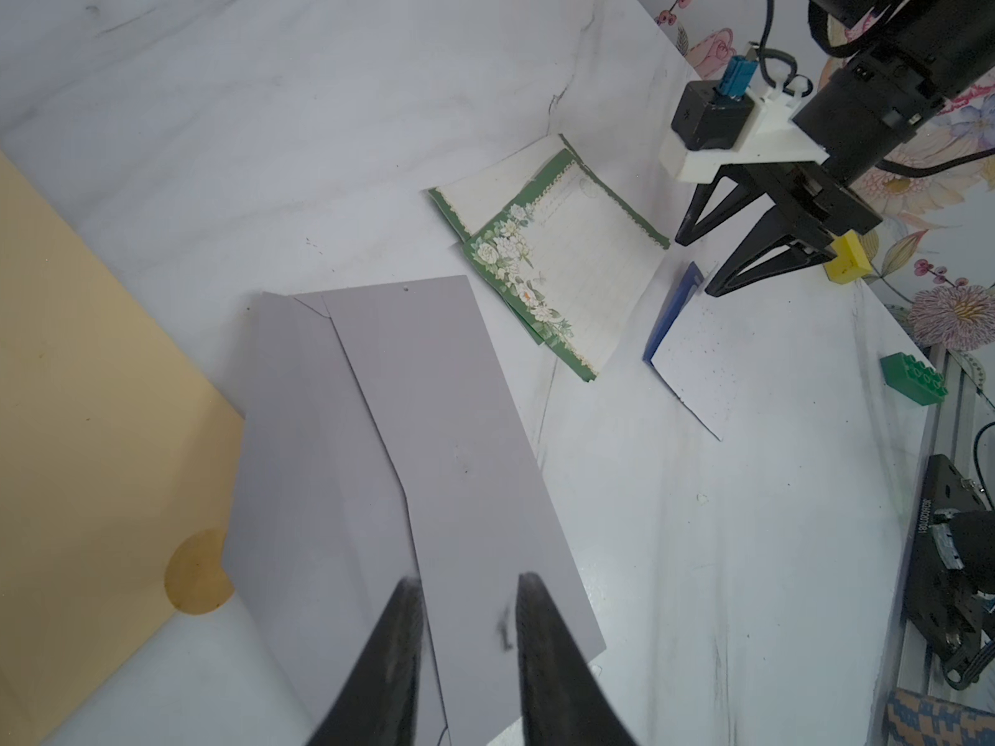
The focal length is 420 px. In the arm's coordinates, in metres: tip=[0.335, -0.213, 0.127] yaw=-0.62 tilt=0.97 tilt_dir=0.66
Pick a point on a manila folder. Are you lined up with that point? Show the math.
Manila folder: pixel (10, 387)
Spot straight below the gripper: (375, 586)
Gap right in the picture ≈ -0.151 m
Gap up in the picture ≈ 0.068 m
Picture right, in the arm's axes = (cos(yaw), sin(yaw)) = (cos(-0.62), sin(-0.62)) = (0.814, -0.581)
Picture up, in the arm's axes = (-sin(yaw), cos(yaw)) = (0.581, 0.814)
Move = gap right · picture right + gap up · picture up = -0.151 · (0.814, -0.581) + 0.068 · (0.581, 0.814) = (-0.083, 0.143) m
Goal = tip + move = (0.335, -0.213) + (-0.083, 0.143) = (0.252, -0.070) m
Length of the move = √((-0.083)² + 0.143²) = 0.165 m
Lined up (within 0.02 m)? 0.165 ≥ 0.02, so no
